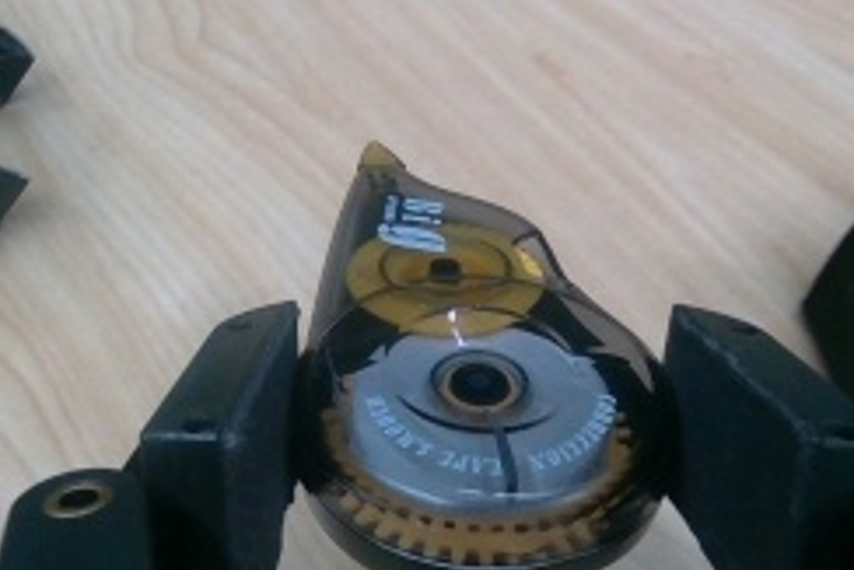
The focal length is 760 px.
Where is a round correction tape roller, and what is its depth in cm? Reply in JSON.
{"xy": [484, 442], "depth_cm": 8.3}
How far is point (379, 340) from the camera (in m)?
0.092
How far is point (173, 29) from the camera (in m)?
0.289
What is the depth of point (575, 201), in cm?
24.8
